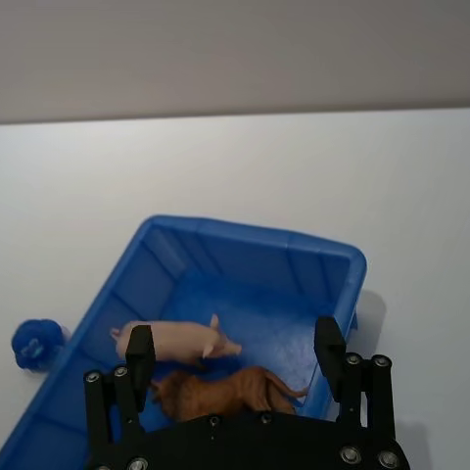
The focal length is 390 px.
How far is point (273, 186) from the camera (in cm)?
39.4
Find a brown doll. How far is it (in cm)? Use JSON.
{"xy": [224, 393], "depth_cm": 25.1}
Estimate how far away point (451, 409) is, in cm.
23.5
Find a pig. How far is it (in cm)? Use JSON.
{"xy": [176, 341], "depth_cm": 26.9}
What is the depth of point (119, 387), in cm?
14.1
